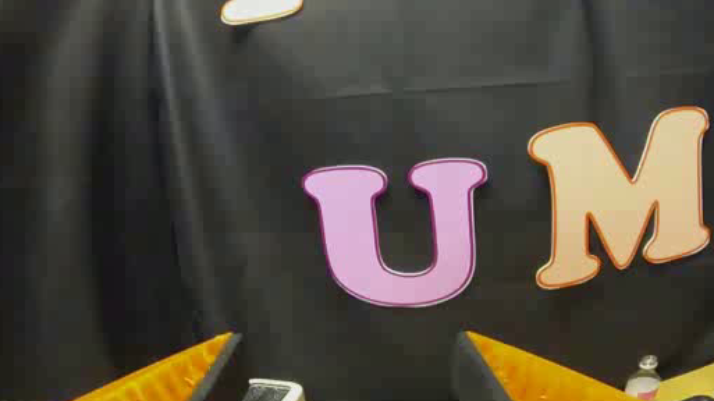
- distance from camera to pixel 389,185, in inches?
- Roughly 28.9 inches
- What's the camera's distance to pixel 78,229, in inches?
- Roughly 23.7 inches
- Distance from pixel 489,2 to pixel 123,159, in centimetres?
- Roughly 72.1 centimetres
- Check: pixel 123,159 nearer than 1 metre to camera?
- Yep
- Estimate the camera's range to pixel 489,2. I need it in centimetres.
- Roughly 66.7 centimetres
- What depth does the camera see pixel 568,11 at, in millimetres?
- Roughly 642 millimetres
